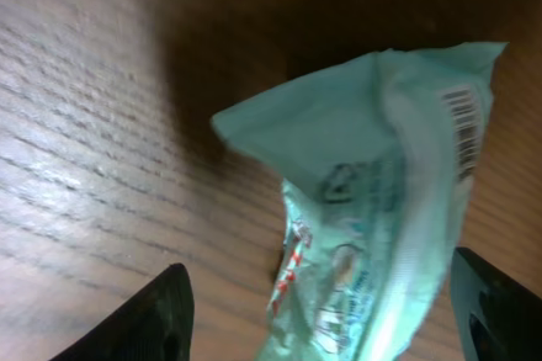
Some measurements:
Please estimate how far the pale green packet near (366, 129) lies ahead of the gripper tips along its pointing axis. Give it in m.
0.015 meters
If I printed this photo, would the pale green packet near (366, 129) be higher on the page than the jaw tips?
yes
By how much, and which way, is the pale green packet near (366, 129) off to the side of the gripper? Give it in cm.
right: 1.3 centimeters
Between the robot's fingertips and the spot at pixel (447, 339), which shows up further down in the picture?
the spot at pixel (447, 339)
